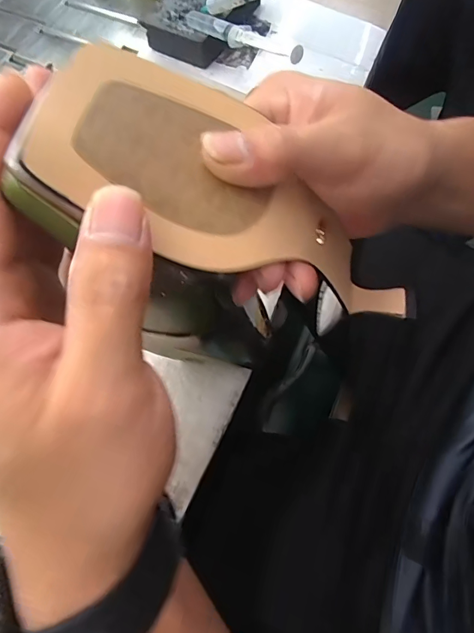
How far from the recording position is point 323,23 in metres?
0.453

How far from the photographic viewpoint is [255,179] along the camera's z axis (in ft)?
0.532

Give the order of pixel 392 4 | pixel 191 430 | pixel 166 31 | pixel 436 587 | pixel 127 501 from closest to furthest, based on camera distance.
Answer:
pixel 127 501 → pixel 191 430 → pixel 436 587 → pixel 166 31 → pixel 392 4

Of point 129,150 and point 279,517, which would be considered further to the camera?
point 279,517

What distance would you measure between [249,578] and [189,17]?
1.864 feet

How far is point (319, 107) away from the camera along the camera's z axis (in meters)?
0.175

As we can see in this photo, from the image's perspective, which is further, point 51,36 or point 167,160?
point 51,36

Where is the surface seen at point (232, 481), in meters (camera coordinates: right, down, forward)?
(-0.005, 0.173, 0.501)

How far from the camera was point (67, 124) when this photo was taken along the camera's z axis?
12.9 cm

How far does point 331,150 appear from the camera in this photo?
0.534ft

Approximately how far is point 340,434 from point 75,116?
1.587 feet

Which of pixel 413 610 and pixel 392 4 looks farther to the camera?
pixel 392 4

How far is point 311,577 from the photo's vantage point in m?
0.457

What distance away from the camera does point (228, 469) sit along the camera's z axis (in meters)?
0.505

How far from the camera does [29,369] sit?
0.122m

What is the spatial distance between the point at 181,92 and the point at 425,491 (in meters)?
0.363

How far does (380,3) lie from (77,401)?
57.7cm

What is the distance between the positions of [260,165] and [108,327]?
0.085 m

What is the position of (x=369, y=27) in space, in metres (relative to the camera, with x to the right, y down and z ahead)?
(0.157, -0.344, 0.450)

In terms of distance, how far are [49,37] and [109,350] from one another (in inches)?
24.12

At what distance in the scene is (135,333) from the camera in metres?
0.125

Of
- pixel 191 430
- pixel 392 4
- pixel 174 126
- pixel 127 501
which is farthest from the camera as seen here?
pixel 392 4

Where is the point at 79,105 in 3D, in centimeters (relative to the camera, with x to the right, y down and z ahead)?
(-5.3, -7.2, 13.3)
